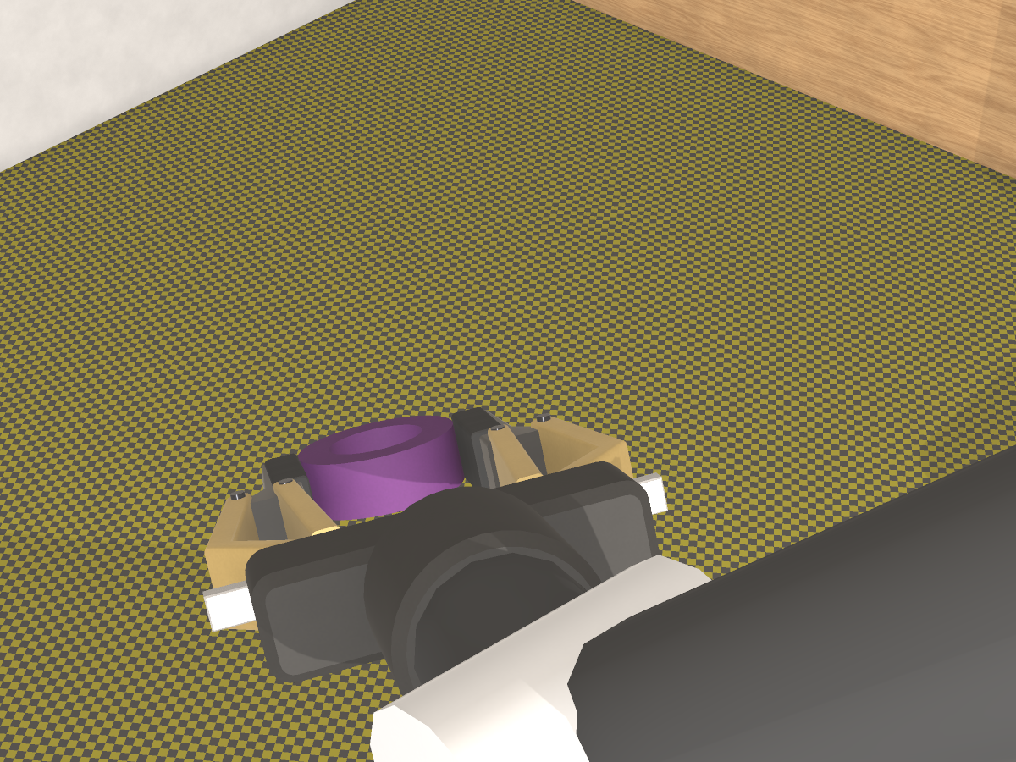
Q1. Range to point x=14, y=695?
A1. 2.05 m

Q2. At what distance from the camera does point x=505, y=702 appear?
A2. 0.29 m

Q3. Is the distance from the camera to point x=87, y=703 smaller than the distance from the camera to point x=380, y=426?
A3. No

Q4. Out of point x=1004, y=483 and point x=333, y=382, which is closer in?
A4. Point x=1004, y=483

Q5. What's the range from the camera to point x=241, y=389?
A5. 2.49 m

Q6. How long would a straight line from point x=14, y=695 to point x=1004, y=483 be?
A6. 1.97 m

